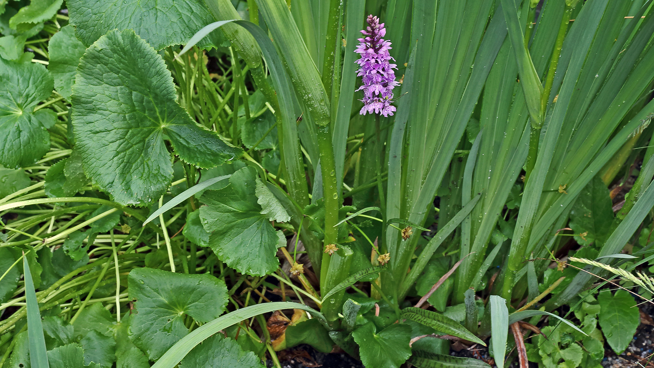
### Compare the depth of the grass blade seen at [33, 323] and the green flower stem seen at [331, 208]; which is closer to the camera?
Looks like the grass blade.

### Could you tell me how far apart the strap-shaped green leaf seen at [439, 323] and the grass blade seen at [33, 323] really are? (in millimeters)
~306 mm

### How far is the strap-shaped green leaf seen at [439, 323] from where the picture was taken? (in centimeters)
About 43.3 cm from the camera.

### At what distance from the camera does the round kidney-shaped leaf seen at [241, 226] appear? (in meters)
Estimated at 0.443 m.

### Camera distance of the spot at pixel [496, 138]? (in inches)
It's roughly 17.5 in from the lens.

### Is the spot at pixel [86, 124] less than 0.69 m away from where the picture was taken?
yep

